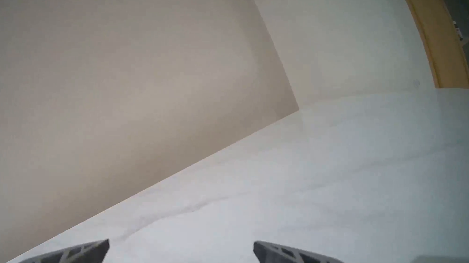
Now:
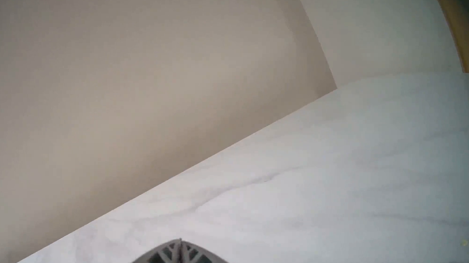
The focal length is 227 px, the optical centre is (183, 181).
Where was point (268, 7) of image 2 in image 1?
[228, 31]
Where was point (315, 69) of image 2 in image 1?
[275, 92]
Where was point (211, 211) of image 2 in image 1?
[137, 242]
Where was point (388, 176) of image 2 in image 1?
[302, 214]
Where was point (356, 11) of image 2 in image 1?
[315, 31]
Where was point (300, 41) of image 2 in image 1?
[260, 64]
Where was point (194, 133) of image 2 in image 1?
[152, 154]
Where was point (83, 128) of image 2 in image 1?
[38, 148]
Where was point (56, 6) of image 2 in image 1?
[18, 26]
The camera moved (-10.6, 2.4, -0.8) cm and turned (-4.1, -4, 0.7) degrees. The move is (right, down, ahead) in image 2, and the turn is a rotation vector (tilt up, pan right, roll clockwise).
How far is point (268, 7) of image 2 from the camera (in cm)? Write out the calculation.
Same point in image 1: (228, 31)
Lens distortion: too large to triangulate
Depth by eye ≈ 79.9 cm
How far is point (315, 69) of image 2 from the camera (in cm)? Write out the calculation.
Same point in image 1: (275, 92)
Lens distortion: too large to triangulate
Depth by eye ≈ 88.6 cm
